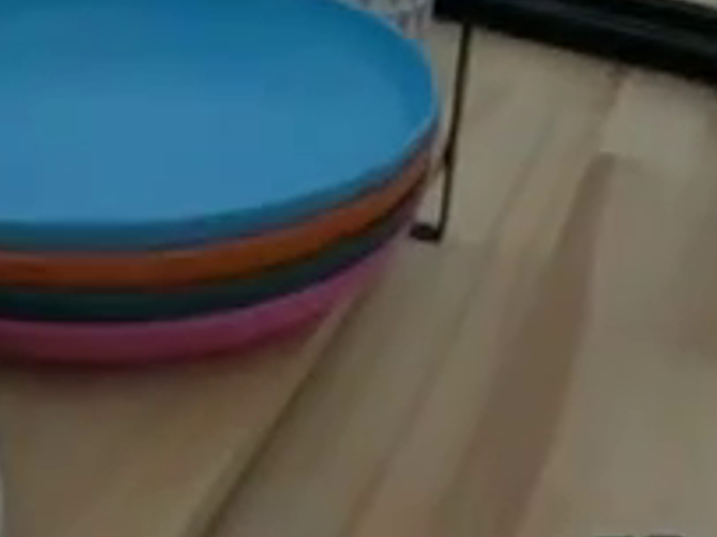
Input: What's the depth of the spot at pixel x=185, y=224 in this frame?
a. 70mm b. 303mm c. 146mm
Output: b
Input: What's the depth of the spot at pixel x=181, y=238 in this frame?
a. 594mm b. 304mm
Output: b
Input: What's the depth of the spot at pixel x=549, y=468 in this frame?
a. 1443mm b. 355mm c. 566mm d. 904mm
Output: b
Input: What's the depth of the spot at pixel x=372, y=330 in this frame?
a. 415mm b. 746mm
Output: a
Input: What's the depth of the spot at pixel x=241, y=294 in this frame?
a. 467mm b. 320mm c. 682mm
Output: b
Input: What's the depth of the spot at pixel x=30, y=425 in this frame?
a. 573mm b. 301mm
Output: b
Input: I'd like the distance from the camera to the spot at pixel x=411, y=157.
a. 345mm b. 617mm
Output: a
